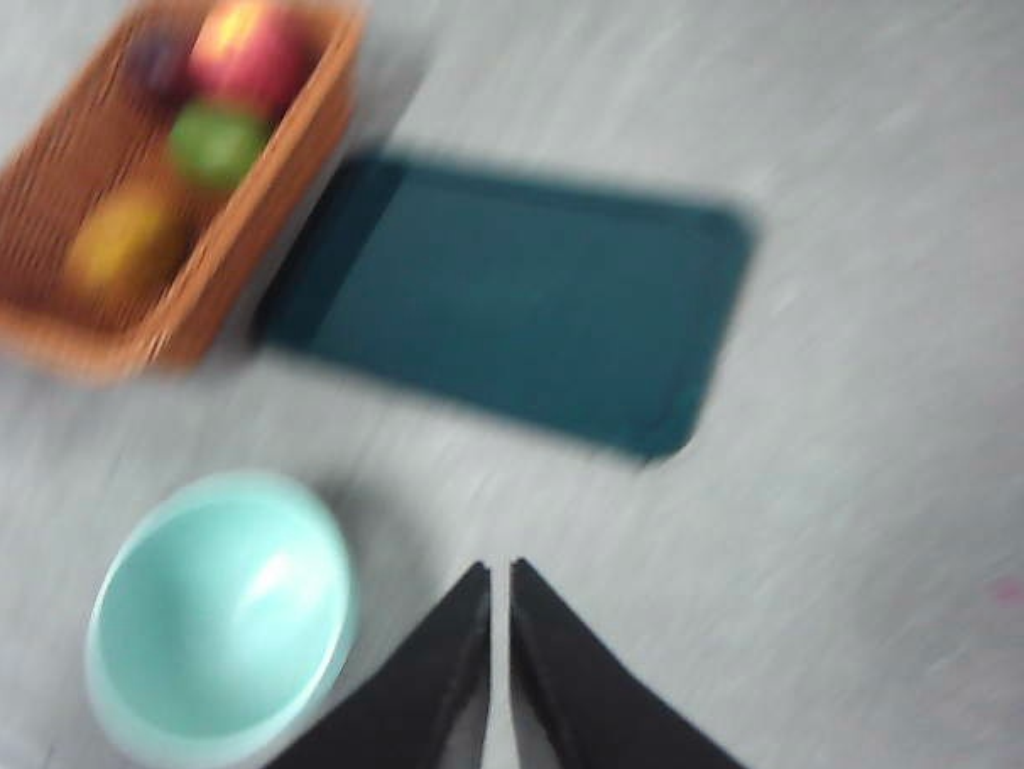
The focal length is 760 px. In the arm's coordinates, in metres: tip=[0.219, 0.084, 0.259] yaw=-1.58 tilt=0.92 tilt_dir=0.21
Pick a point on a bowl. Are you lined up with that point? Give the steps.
Bowl: pixel (222, 617)
Going straight down, the gripper lands at: (642, 746)
Gap right in the image ~ -0.207 m
Gap up in the image ~ 0.062 m
Image right, in the arm's axes = (cos(yaw), sin(yaw)) = (cos(-1.58), sin(-1.58)) = (-0.009, -1.000)
Image up, in the arm's axes = (-sin(yaw), cos(yaw)) = (1.000, -0.009)
Move = gap right * image right + gap up * image up = -0.207 * (-0.009, -1.000) + 0.062 * (1.000, -0.009) = (0.064, 0.206) m
New position = tip + move = (0.219, 0.084) + (0.064, 0.206) = (0.283, 0.290) m
Distance to move = sqrt(0.064**2 + 0.206**2) = 0.216 m
Lined up (within 0.02 m)? 0.216 >= 0.02, so no
